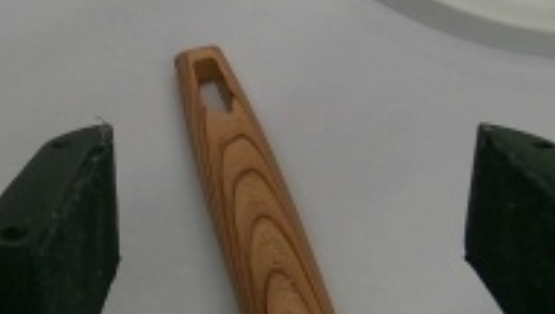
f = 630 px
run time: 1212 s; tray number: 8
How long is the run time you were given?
The run time is 1212 s.
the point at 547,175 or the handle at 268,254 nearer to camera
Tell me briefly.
The point at 547,175 is closer to the camera.
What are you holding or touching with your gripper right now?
Nothing.
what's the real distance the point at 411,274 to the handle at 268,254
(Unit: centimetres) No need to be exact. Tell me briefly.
~5 cm
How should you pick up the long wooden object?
Close the jaws across its narrow width and grip it firmly before lifting.
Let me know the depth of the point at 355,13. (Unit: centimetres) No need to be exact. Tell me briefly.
Estimated at 22 cm.
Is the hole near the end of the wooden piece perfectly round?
No, the hole is elongated rather than round.
